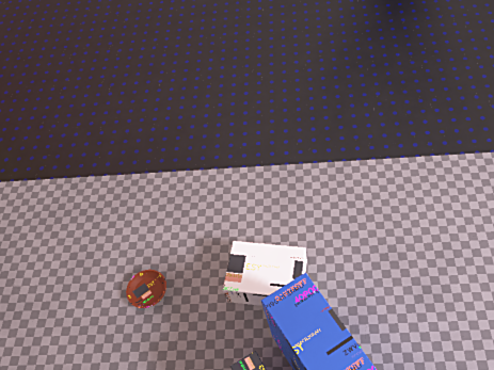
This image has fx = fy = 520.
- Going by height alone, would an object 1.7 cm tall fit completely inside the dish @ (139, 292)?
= no
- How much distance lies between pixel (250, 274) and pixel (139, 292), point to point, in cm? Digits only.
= 16.2
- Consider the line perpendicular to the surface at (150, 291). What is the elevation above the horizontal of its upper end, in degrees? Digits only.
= 90
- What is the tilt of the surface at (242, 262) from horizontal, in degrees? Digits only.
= 0
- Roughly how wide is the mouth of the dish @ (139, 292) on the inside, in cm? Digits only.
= 5.2
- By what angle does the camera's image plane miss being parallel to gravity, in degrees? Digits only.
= 56
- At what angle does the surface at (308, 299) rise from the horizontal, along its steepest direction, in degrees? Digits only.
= 0
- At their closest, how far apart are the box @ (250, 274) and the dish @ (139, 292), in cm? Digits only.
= 8.4
